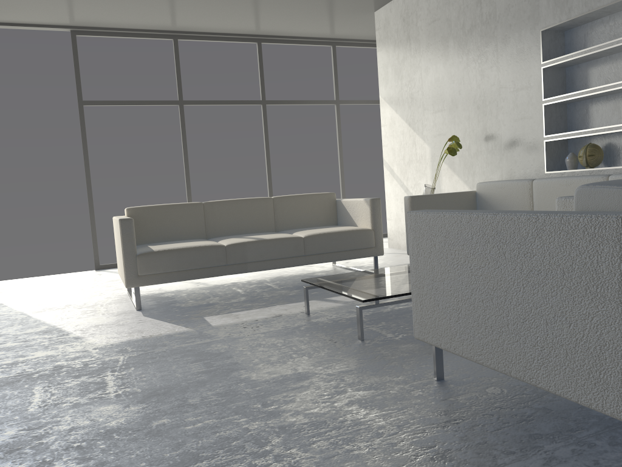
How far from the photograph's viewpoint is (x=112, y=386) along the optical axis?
2.04 m

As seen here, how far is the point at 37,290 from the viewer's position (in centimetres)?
459

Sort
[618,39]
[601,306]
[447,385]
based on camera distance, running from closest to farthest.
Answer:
1. [601,306]
2. [447,385]
3. [618,39]

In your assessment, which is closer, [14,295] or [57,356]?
[57,356]

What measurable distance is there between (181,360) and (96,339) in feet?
2.40

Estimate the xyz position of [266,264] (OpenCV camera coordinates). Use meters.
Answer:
(-0.31, 0.21, 3.74)

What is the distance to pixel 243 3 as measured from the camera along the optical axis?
5157 mm

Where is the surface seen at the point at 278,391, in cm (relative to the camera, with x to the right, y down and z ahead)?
(-11, 55, 187)

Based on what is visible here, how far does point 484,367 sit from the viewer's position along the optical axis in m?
1.96

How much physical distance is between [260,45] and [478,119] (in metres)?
2.99

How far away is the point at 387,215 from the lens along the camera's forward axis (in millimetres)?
5829

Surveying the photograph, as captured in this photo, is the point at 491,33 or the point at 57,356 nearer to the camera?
the point at 57,356

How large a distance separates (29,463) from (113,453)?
0.73ft

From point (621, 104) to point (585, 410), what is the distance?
8.55 ft

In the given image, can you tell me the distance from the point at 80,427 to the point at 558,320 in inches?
56.1

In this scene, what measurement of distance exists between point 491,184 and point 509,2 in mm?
1337

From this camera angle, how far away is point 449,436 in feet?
4.77

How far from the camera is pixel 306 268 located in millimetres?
4760

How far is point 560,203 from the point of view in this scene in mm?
2034

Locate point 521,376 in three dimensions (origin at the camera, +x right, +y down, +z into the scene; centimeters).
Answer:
(54, 37, 139)

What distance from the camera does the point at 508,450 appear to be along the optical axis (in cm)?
136

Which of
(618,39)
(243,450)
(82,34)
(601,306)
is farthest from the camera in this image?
(82,34)

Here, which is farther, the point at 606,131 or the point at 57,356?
the point at 606,131
